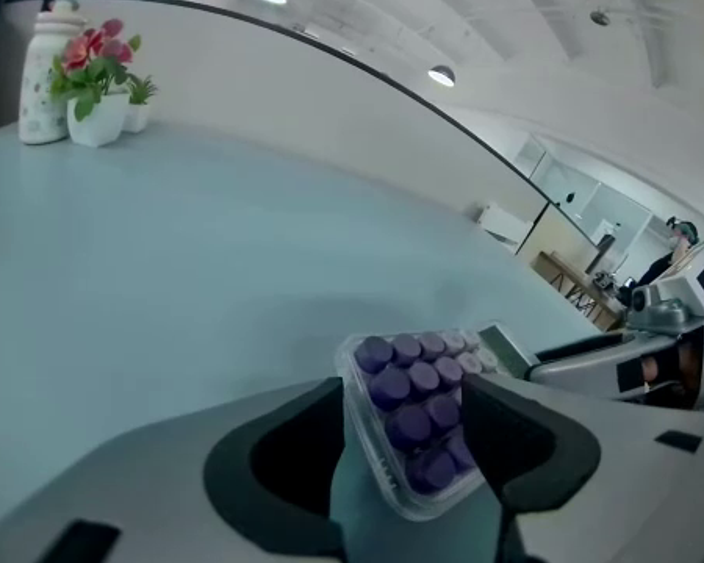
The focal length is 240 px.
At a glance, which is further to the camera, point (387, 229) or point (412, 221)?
point (412, 221)

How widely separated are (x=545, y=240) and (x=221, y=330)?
1.552 meters

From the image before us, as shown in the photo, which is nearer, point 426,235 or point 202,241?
point 202,241

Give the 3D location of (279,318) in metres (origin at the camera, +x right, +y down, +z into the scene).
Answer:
(-0.053, 0.027, 0.173)

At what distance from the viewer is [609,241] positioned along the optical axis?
1.802 meters

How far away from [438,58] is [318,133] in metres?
5.893

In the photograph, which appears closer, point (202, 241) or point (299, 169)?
point (202, 241)

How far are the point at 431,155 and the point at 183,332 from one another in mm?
693

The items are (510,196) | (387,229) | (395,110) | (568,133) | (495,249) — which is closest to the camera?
(387,229)

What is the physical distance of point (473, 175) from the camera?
0.682 m

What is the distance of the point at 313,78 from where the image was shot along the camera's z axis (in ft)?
1.357

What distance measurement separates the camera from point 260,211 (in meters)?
0.276

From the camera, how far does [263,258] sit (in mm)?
216

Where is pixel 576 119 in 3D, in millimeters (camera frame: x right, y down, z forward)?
(3194, -2393, 2018)

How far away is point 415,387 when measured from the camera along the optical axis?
0.325ft

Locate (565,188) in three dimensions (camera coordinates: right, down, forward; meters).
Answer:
(4.360, -1.918, 3.432)

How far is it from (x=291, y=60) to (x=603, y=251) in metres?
3.517

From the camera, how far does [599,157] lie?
1.863 metres

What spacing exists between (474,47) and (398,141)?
5.111 m

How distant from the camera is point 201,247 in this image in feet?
0.632

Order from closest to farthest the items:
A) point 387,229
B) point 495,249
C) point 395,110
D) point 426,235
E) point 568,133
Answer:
1. point 387,229
2. point 426,235
3. point 395,110
4. point 495,249
5. point 568,133

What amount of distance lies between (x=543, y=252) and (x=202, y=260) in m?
1.628

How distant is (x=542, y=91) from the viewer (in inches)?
93.71
